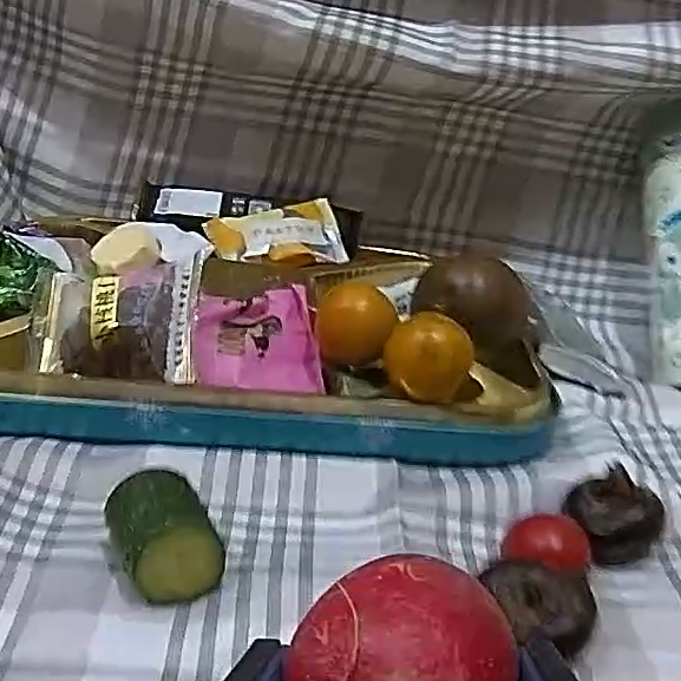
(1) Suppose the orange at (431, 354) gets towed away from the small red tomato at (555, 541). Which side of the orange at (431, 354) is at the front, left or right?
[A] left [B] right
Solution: [A]
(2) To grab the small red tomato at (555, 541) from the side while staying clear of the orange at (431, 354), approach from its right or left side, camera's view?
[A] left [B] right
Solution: [B]
